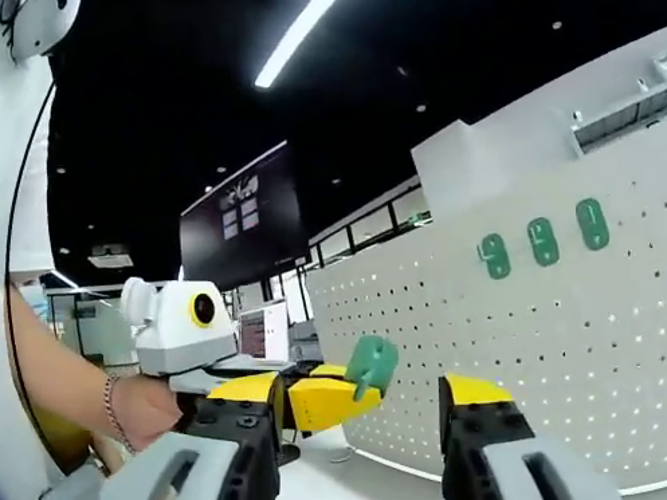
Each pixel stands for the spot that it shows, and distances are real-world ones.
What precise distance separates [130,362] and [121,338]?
618 mm

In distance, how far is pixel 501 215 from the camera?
23.9 cm

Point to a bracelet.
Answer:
[108, 402]

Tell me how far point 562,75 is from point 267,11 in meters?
2.723

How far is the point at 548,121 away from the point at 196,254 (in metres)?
2.937

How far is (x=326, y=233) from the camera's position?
18.015 ft

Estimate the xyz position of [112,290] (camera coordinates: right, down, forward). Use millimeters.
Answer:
(-5465, 1002, 5354)

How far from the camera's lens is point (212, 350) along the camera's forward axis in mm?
190

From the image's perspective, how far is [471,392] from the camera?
80 mm

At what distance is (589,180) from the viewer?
161mm

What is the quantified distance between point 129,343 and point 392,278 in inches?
279.67

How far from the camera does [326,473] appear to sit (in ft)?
1.300

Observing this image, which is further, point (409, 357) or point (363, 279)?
point (363, 279)

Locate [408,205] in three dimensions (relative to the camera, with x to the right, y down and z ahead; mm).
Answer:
(1083, -641, 3969)

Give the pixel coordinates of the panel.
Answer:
[608, 345]

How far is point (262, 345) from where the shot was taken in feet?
2.825

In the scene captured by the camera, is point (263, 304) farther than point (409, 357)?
Yes

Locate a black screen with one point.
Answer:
(243, 212)

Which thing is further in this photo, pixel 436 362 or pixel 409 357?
pixel 409 357

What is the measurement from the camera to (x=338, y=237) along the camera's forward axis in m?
5.353
